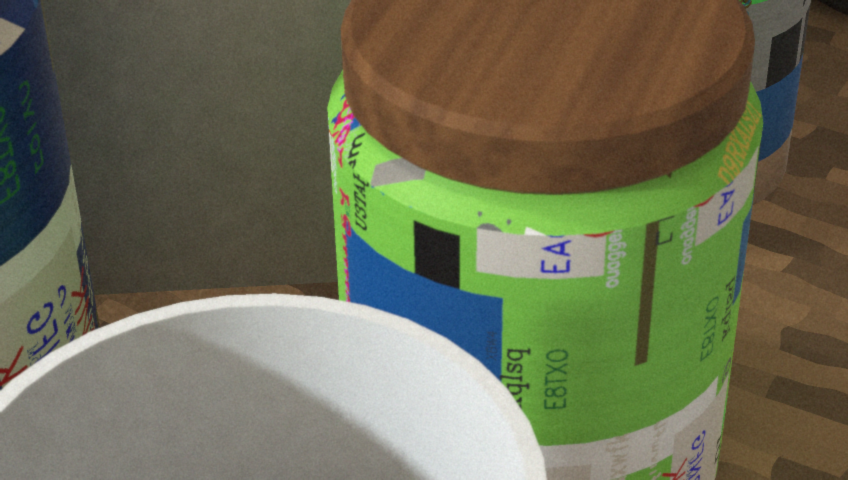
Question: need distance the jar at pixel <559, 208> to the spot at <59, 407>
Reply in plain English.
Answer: approx 3.7 inches

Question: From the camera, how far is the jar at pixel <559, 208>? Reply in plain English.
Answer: It's 11.7 inches away.

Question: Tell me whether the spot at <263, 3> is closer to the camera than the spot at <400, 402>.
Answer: nope

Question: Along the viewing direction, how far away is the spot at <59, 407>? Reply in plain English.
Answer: The camera is 10.3 inches from the spot at <59, 407>.

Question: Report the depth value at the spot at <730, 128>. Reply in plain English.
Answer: It's roughly 12.1 inches from the lens.

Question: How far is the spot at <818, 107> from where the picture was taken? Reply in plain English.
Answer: Depth: 19.9 inches.

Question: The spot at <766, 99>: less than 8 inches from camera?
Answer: nope

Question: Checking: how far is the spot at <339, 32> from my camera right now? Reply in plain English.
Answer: 15.5 inches or so.

